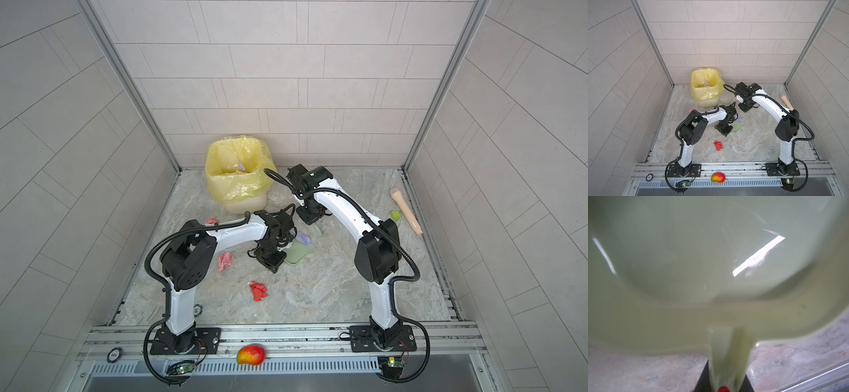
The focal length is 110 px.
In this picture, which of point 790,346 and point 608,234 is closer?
point 608,234

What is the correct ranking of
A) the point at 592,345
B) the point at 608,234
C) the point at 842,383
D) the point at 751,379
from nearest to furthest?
the point at 608,234 < the point at 592,345 < the point at 751,379 < the point at 842,383

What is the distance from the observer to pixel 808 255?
0.065 metres

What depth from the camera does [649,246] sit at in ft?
0.199

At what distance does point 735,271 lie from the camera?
2.66 inches

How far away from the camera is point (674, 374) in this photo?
106 mm

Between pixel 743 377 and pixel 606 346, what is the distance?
0.102m

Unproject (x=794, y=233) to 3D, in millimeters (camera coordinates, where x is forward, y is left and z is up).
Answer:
(60, -41, 31)

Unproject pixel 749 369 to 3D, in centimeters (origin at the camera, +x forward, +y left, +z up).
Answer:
(12.1, -3.7, -8.2)

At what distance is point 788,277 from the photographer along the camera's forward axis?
0.071 meters

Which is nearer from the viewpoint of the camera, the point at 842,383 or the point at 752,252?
the point at 752,252

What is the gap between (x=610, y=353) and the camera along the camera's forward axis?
0.086 m

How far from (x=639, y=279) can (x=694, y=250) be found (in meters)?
0.038

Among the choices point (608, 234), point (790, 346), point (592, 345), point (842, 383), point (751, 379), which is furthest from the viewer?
point (842, 383)

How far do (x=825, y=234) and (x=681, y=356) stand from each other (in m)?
0.130

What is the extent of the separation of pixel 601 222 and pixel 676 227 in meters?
0.033

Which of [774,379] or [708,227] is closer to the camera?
[708,227]

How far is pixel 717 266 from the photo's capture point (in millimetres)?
66

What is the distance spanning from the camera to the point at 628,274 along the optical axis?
0.067 meters

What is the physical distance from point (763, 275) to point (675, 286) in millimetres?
57

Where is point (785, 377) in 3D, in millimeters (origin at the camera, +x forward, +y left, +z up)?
(146, -95, -110)

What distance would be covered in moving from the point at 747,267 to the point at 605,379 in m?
0.150

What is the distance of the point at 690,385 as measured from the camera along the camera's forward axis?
11.7 centimetres
